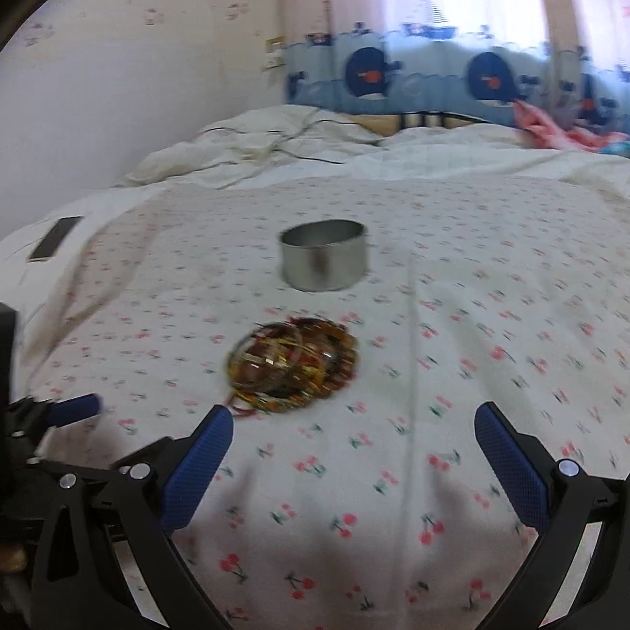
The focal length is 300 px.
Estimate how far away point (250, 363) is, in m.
0.221
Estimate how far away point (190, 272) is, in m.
0.390
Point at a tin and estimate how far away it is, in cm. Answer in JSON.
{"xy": [323, 261], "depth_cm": 29.0}
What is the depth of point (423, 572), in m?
0.104
